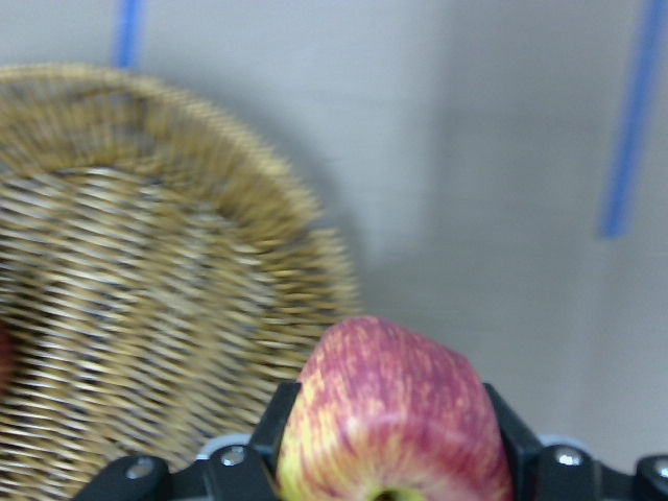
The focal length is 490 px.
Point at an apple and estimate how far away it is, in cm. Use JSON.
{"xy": [392, 420], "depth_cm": 11.6}
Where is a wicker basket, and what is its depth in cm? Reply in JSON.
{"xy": [174, 281], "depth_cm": 23.9}
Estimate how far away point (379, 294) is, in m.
0.244
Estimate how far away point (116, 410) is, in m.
0.244
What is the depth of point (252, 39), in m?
0.234
